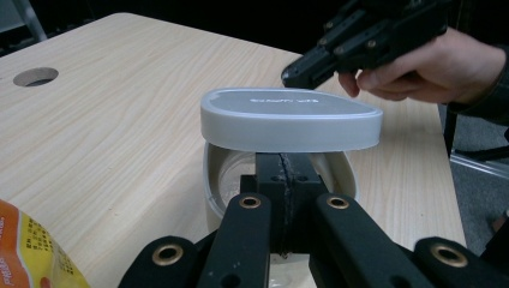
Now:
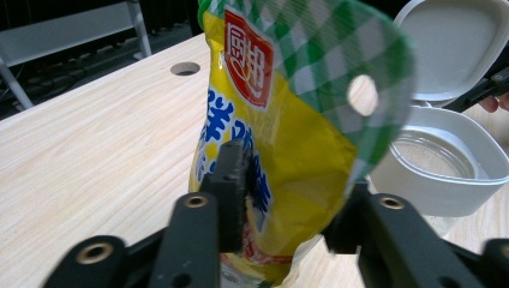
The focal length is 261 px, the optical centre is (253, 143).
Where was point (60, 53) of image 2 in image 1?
out of view
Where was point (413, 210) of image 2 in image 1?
on the gripper
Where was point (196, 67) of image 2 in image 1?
[55, 74]
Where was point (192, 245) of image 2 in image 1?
on the gripper
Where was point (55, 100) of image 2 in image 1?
out of view
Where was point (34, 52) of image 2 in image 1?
out of view
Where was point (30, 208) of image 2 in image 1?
out of view
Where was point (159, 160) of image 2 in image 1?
out of view
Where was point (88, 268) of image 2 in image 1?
on the gripper
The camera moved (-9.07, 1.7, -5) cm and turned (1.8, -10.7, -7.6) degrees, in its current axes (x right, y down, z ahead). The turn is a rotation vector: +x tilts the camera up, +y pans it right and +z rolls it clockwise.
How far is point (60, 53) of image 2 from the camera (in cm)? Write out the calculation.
Match in image 1: out of view, so can't triangulate
Estimated depth ≈ 174.8 cm
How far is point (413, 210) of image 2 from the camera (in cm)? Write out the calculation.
Match in image 1: it moves with the camera, so can't triangulate
Estimated depth ≈ 6.8 cm
